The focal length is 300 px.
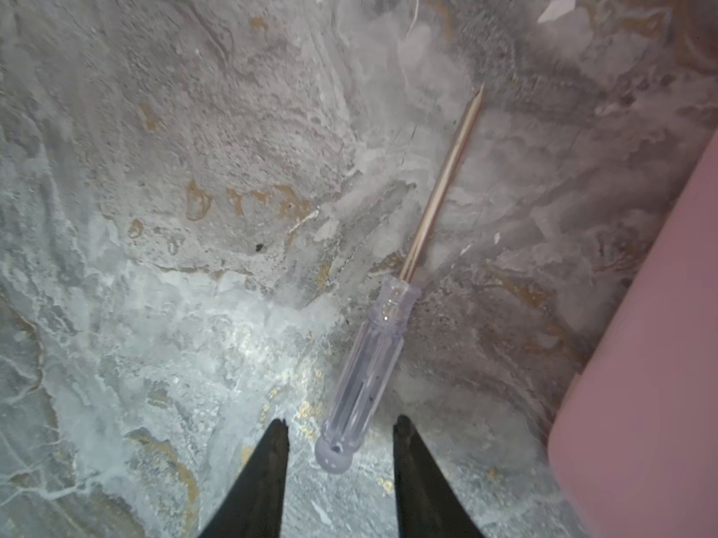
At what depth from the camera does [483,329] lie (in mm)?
121

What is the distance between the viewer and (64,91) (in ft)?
0.43

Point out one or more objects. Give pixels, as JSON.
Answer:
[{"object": "case wall", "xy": [694, 326]}, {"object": "clear-handled screwdriver", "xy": [369, 363]}]

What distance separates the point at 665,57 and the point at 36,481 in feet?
1.06

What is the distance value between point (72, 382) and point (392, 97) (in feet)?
0.64

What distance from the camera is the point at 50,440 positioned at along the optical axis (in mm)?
142

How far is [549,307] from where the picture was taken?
11.9 cm

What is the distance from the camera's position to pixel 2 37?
0.438 ft

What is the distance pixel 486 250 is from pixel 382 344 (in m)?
0.05

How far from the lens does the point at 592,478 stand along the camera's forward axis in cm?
10.2

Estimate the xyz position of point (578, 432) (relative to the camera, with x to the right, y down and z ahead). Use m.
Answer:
(0.076, 0.053, 0.113)

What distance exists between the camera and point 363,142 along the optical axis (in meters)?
0.12

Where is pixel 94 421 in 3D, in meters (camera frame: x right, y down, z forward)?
(-0.131, 0.071, 0.139)

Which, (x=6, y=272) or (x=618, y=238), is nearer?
(x=618, y=238)

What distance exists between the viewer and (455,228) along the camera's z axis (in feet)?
0.39

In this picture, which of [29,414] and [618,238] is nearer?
[618,238]

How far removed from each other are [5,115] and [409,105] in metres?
0.20
